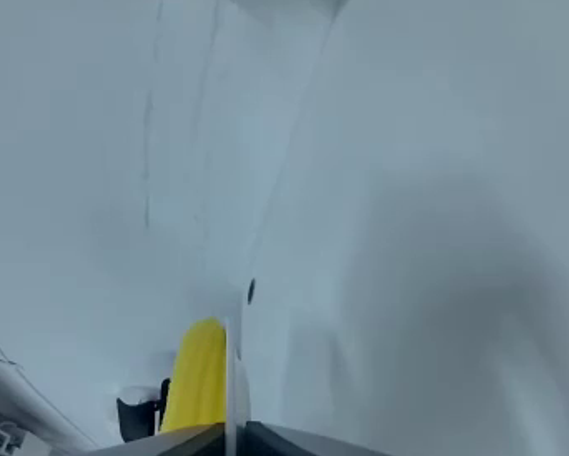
Estimate the depth separation of the point at (295, 80) relative to the point at (335, 128). approx. 173 millimeters
Is distance camera to the point at (50, 125) smaller than 800 millimeters? yes
I'd like the distance from the camera to the point at (92, 150). approx. 521 millimeters
